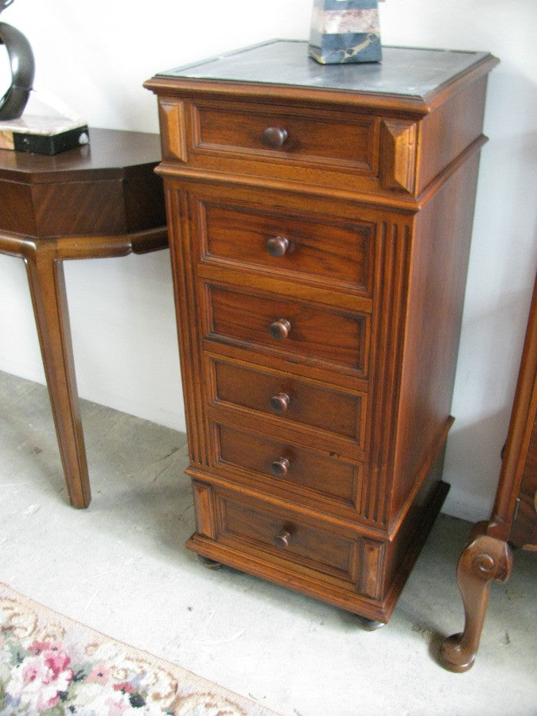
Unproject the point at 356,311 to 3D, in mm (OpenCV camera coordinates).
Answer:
(137, -72, 1118)

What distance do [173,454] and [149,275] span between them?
48 centimetres

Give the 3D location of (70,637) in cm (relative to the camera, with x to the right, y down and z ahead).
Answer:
(-39, 55, 141)

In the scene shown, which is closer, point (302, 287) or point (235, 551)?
point (302, 287)

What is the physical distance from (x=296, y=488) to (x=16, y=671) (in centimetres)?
62

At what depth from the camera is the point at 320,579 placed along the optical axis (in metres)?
1.43

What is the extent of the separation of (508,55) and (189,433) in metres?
0.91

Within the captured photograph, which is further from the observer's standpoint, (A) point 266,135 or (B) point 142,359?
(B) point 142,359

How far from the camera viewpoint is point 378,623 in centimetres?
141

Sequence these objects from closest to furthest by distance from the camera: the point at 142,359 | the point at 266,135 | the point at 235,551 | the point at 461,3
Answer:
the point at 266,135
the point at 461,3
the point at 235,551
the point at 142,359

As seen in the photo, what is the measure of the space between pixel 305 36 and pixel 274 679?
124cm

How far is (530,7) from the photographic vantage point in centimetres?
123

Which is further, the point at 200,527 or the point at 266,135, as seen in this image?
the point at 200,527

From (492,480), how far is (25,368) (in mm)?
1462

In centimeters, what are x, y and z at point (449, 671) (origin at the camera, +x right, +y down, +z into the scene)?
(34, 58, 134)

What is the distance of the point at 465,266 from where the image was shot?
4.68 feet

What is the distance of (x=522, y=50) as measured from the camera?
1.25m

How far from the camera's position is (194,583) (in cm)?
154

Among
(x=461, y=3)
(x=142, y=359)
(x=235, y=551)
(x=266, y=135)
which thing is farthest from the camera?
(x=142, y=359)

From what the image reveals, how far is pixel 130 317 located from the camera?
1967 mm

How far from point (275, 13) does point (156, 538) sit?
3.81 feet

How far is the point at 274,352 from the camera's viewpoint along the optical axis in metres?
1.23

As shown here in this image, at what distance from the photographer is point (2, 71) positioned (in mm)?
1855
